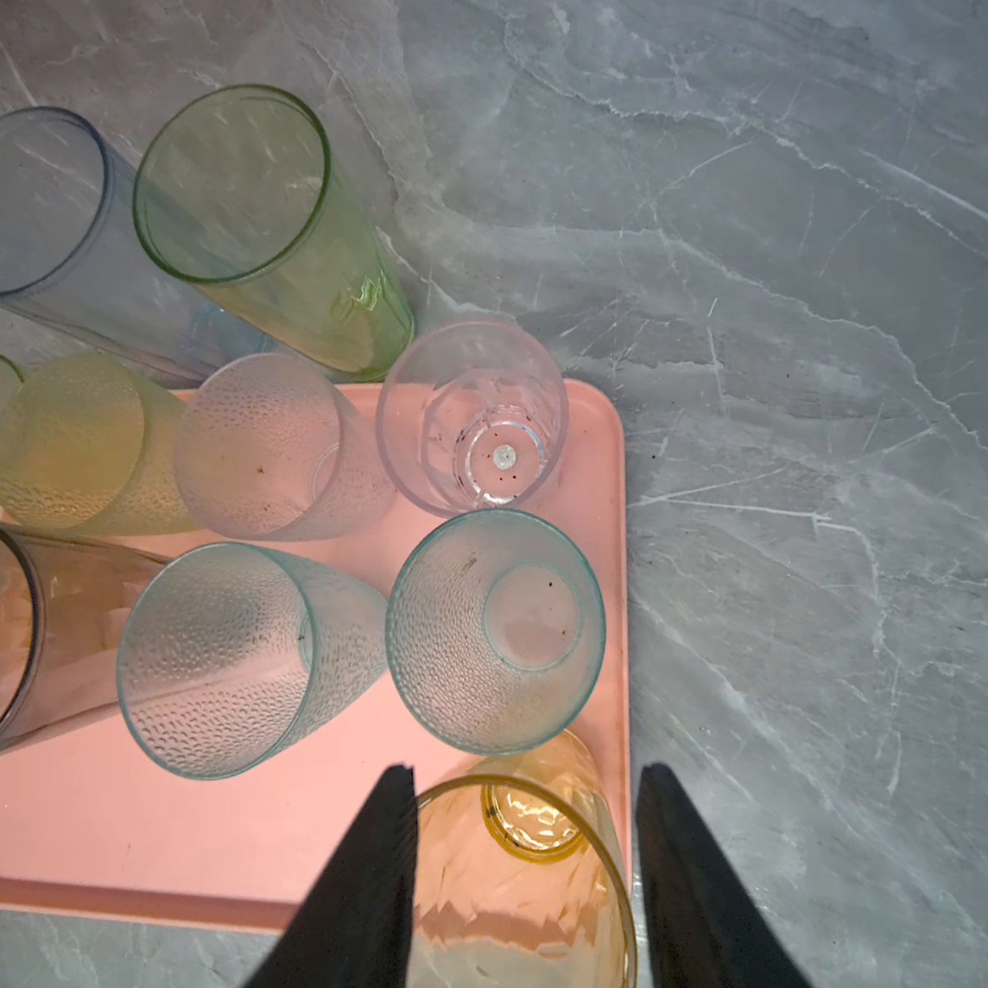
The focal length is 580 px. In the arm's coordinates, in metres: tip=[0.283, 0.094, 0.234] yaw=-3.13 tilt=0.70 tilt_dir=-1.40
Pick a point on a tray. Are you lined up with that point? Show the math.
Tray: at (75, 831)
Going straight down, the gripper lands at: (581, 704)
Offset right in the picture ≈ -0.290 m
Offset up in the picture ≈ -0.086 m
Picture right, in the arm's axes = (cos(yaw), sin(yaw)) = (cos(-3.13), sin(-3.13)) = (-1.000, -0.012)
Picture up, in the arm's axes = (-sin(yaw), cos(yaw)) = (0.012, -1.000)
Move = offset right × picture right + offset up × picture up = -0.290 × (-1.000, -0.012) + (-0.086) × (0.012, -1.000) = (0.289, 0.089) m
Goal = tip + move = (0.283, 0.094) + (0.289, 0.089) = (0.572, 0.183) m
Length of the move = √(0.289² + 0.089²) = 0.302 m
Lined up (within 0.02 m)? 0.302 ≥ 0.02, so no
